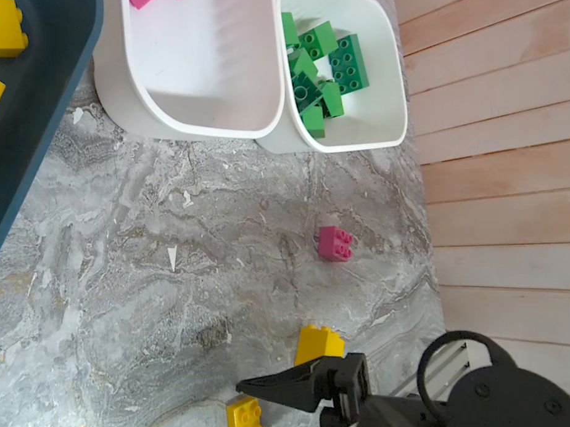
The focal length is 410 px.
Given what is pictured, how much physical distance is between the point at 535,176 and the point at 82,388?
0.73 metres

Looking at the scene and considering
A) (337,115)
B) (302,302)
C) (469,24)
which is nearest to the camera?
(302,302)

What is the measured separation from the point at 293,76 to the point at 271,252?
6.70 inches

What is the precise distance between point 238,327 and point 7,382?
0.694 feet

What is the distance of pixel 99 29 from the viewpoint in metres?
0.22

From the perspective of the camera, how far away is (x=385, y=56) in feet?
1.88

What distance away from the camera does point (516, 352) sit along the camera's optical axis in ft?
2.69

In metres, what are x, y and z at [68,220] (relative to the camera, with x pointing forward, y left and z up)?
(0.261, 0.149, -0.006)

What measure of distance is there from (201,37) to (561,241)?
2.069 ft

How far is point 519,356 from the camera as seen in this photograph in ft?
2.68

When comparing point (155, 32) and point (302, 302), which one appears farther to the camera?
point (302, 302)

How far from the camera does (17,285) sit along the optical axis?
0.23 meters

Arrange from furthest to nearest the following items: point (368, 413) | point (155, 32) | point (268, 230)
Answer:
point (268, 230) → point (155, 32) → point (368, 413)

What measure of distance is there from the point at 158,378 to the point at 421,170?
654mm

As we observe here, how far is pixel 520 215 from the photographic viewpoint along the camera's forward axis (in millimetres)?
792

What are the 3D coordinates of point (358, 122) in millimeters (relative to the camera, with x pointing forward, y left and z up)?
(573, -84, 107)

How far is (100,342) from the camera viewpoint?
10.87 inches

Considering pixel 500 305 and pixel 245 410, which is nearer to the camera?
pixel 245 410

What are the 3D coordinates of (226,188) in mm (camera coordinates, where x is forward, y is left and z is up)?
(396, 57, 21)

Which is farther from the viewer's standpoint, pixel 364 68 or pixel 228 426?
pixel 364 68

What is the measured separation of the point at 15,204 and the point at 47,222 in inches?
3.19

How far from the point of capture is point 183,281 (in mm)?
344

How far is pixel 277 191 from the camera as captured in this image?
0.46 metres
